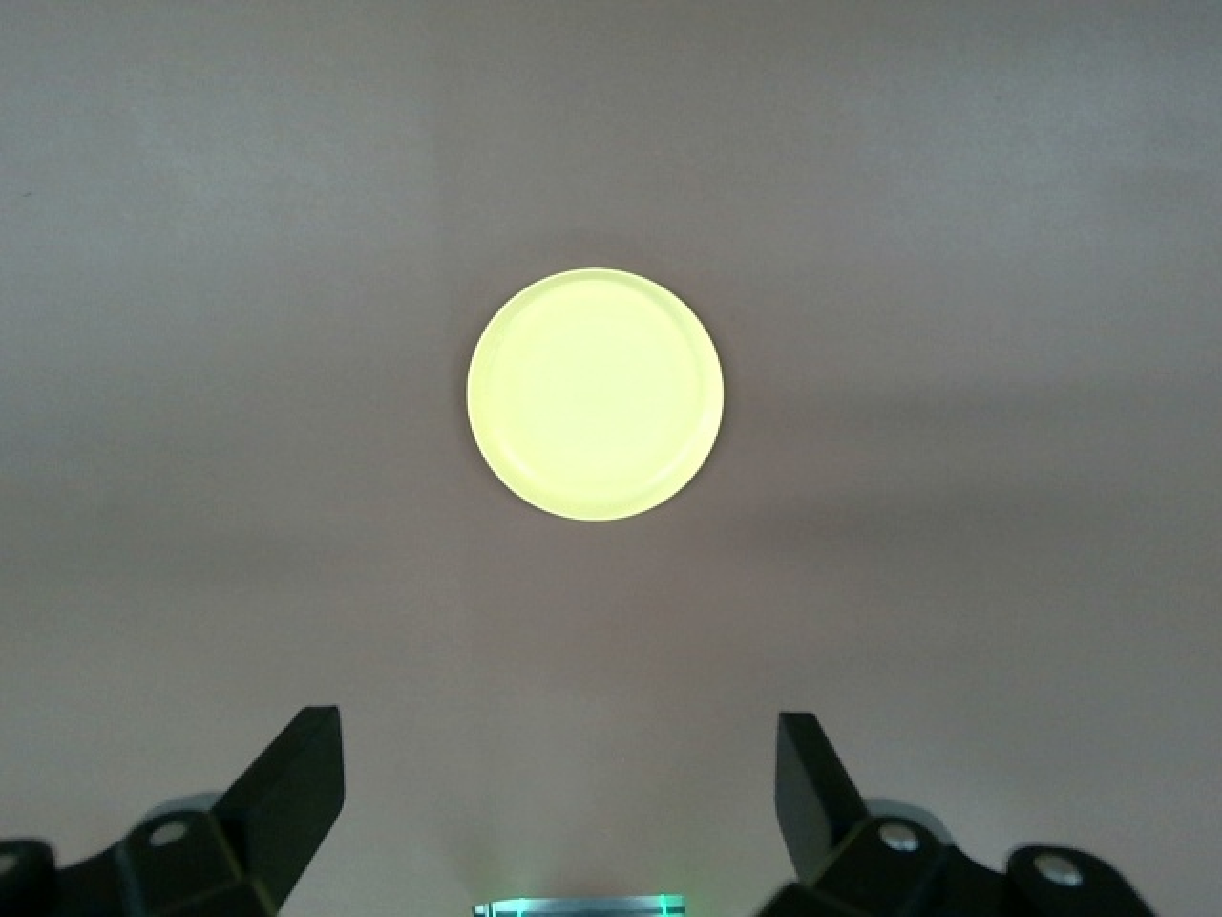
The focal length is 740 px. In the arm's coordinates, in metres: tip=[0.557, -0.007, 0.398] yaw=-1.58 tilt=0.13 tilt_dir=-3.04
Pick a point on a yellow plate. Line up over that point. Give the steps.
Yellow plate: at (596, 396)
Where the gripper would land: (587, 410)
Gap right in the image ≈ 0.007 m
Gap up in the image ≈ 0.010 m
Image right, in the arm's axes = (cos(yaw), sin(yaw)) = (cos(-1.58), sin(-1.58)) = (-0.009, -1.000)
Image up, in the arm's axes = (-sin(yaw), cos(yaw)) = (1.000, -0.009)
Move = gap right · image right + gap up · image up = 0.007 · (-0.009, -1.000) + 0.010 · (1.000, -0.009) = (0.010, -0.007) m
Target = tip + move = (0.557, -0.007) + (0.010, -0.007) = (0.567, -0.014) m
Distance to move = √(0.010² + (-0.007)²) = 0.012 m
Lined up already (within 0.02 m)? 0.012 < 0.02, so yes
